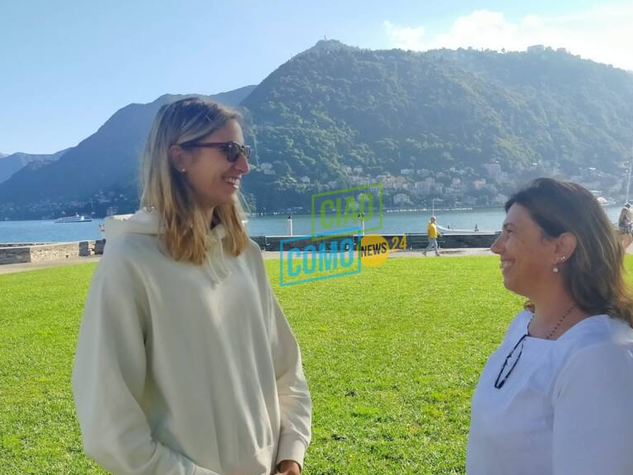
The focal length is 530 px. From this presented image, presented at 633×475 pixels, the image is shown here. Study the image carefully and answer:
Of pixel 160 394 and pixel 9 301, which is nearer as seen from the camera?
pixel 160 394

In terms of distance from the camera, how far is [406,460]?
12.3ft

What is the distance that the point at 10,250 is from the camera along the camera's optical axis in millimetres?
21760

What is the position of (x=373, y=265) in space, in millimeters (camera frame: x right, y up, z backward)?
(1800, -878, -16448)

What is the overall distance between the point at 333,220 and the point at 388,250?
17.5 feet

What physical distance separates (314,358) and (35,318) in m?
5.91

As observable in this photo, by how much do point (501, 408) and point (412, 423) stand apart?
10.4 feet

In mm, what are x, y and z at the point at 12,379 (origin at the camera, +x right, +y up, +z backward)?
(-3421, -1603, -6189)

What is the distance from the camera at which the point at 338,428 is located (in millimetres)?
4321

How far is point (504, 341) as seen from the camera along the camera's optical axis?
1.75m

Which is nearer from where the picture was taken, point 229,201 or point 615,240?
point 615,240

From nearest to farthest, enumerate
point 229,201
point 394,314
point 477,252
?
point 229,201 → point 394,314 → point 477,252

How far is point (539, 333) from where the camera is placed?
1.50 metres

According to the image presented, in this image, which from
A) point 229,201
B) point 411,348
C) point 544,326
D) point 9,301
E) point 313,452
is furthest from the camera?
point 9,301

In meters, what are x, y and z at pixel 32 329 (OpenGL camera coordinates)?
(-4.53, -1.46, -8.77)

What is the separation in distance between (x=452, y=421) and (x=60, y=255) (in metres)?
22.8

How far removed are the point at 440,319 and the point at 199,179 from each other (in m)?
7.01

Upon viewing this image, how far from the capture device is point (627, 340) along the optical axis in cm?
124

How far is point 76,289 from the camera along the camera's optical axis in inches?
510

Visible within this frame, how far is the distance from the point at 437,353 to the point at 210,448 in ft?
16.8

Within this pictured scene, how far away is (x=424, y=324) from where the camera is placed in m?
7.94

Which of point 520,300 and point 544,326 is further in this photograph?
point 520,300

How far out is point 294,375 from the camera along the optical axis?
2061 millimetres
